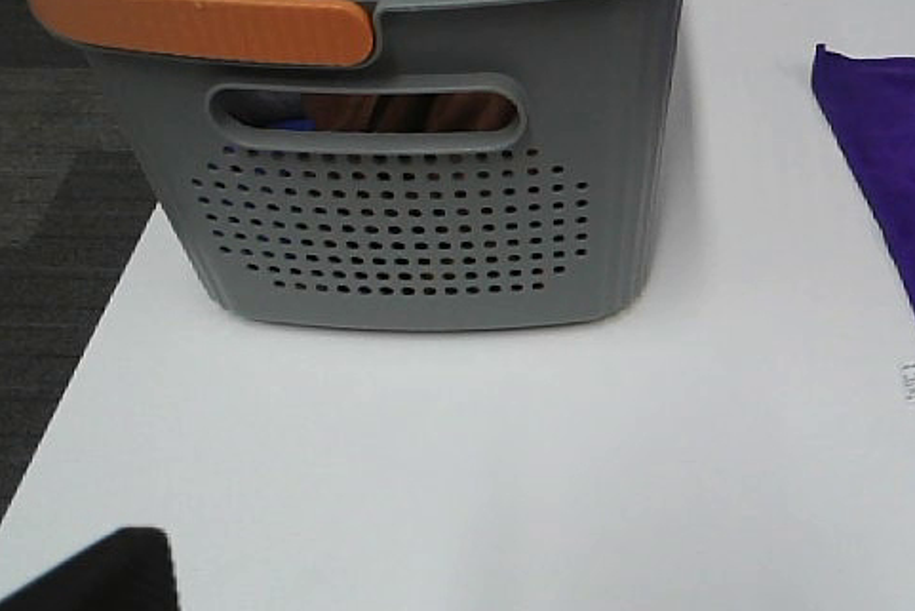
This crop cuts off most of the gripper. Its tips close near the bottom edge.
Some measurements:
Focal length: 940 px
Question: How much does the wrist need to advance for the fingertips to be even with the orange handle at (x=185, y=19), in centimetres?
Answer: 24.3 cm.

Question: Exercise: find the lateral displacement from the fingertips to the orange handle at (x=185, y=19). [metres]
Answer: Left 0.123 m.

